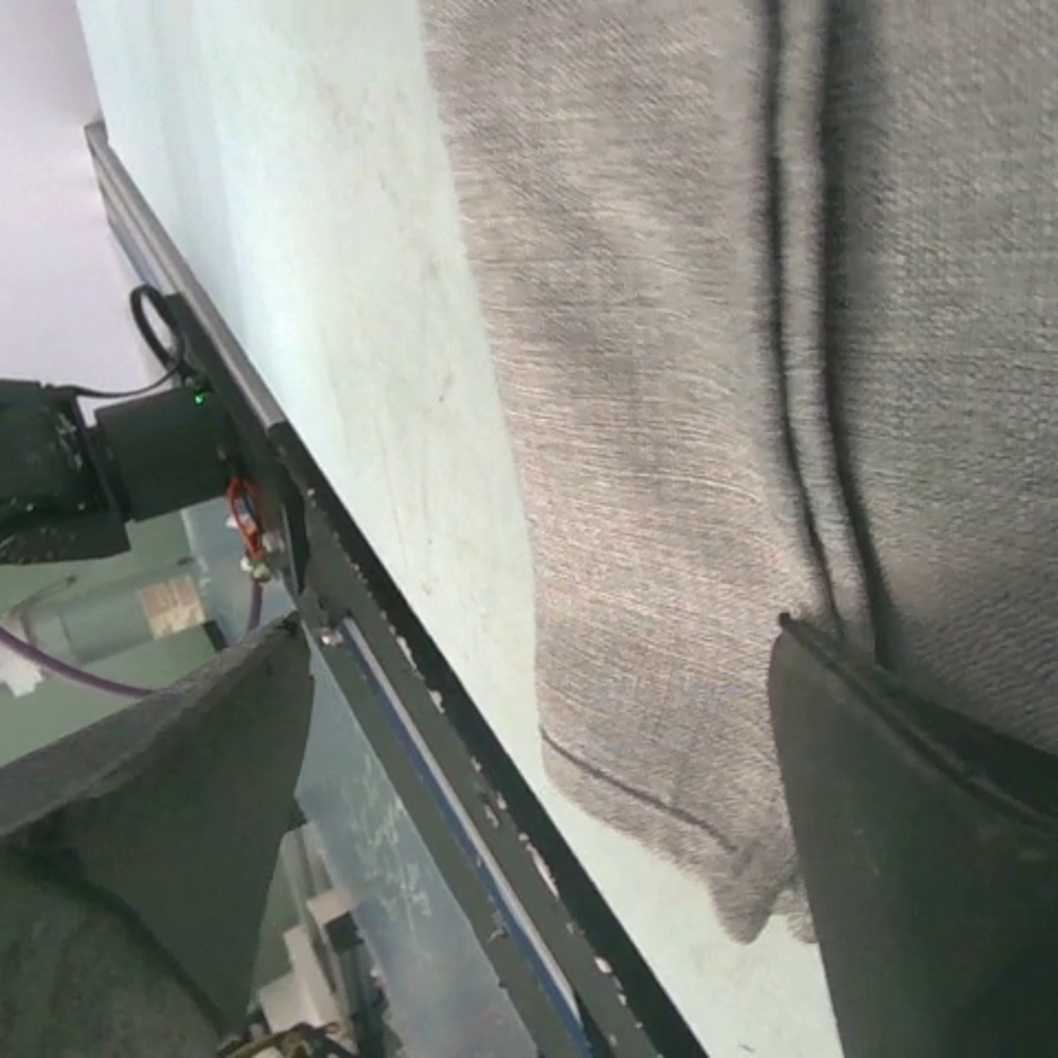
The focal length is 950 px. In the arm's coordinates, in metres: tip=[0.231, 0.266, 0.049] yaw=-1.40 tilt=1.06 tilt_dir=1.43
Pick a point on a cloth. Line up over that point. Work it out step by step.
Cloth: pixel (970, 281)
Spot straight below the gripper: (696, 574)
Error right in the image ≈ 0.033 m
Error up in the image ≈ 0.062 m
Image right, in the arm's axes = (cos(yaw), sin(yaw)) = (cos(-1.40), sin(-1.40)) = (0.170, -0.985)
Image up, in the arm's axes = (-sin(yaw), cos(yaw)) = (0.985, 0.170)
Move = error right × image right + error up × image up = 0.033 × (0.170, -0.985) + 0.062 × (0.985, 0.170) = (0.067, -0.022) m
Goal = tip + move = (0.231, 0.266) + (0.067, -0.022) = (0.298, 0.244) m
Distance to move = √(0.067² + (-0.022)²) = 0.071 m
Lined up to begin with (within 0.02 m)? 0.071 ≥ 0.02, so no
